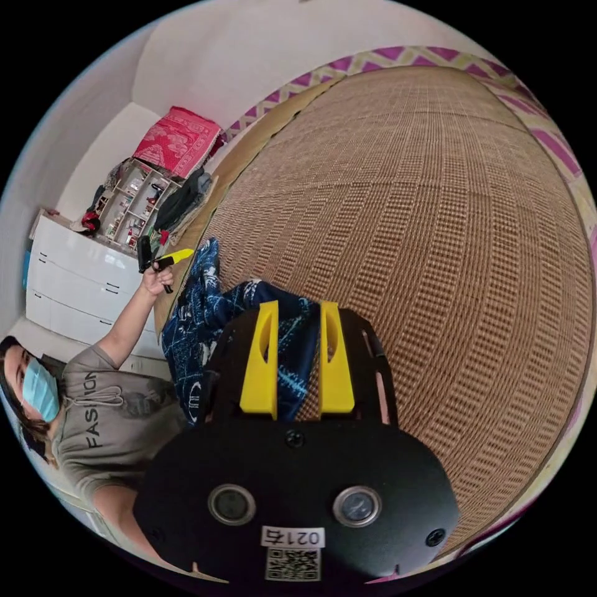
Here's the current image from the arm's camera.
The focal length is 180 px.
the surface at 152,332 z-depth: 198.7 cm
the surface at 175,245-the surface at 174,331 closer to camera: The surface at 174,331
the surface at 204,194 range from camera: 68.3 cm
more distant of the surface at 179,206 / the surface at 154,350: The surface at 154,350
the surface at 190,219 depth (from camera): 66.5 cm
